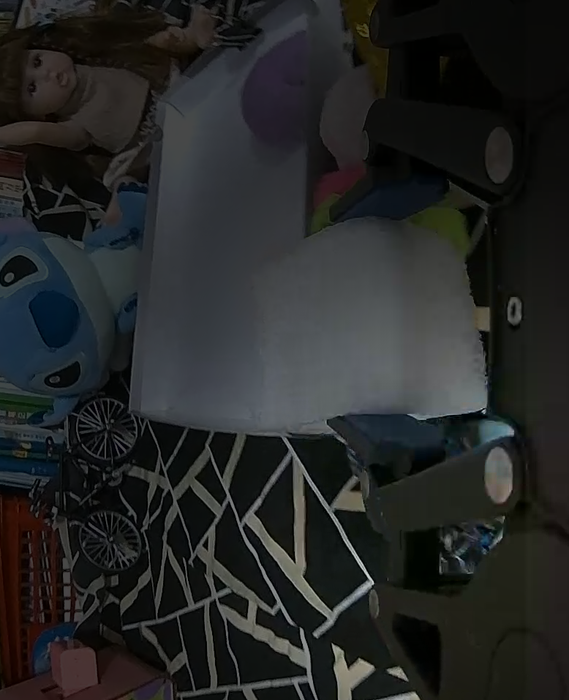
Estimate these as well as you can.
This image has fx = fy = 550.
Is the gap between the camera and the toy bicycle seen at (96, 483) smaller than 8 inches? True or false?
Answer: false
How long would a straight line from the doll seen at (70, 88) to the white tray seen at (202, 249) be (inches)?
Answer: 8.5
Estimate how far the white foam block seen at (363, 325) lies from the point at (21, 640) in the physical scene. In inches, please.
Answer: 20.0
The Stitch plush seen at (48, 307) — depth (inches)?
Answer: 15.8
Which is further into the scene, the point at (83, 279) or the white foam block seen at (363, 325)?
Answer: point at (83, 279)
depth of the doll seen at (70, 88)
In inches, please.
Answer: 17.7
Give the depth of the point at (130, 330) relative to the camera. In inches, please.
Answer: 19.1
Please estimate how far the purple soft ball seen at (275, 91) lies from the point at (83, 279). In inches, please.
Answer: 8.8
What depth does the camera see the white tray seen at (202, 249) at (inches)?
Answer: 17.0
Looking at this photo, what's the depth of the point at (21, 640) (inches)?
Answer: 17.4
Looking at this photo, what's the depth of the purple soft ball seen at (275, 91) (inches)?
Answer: 12.6
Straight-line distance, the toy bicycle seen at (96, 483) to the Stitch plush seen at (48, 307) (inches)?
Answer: 7.3
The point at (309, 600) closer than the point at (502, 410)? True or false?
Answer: false
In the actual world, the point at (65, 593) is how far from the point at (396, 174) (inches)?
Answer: 20.9
